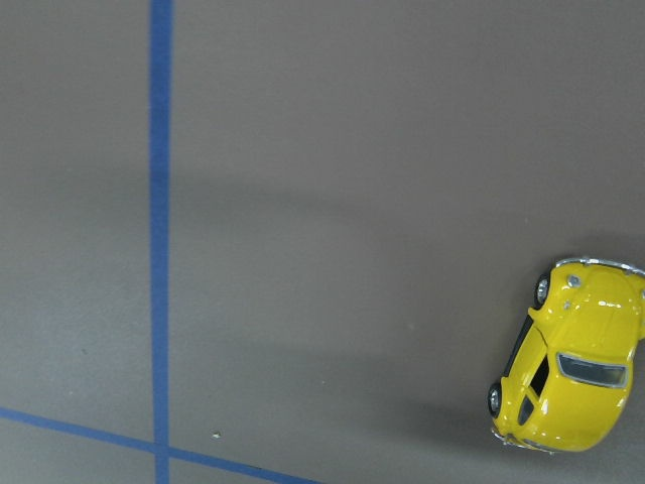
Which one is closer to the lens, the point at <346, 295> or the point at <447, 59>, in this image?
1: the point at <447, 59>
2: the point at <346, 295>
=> 1
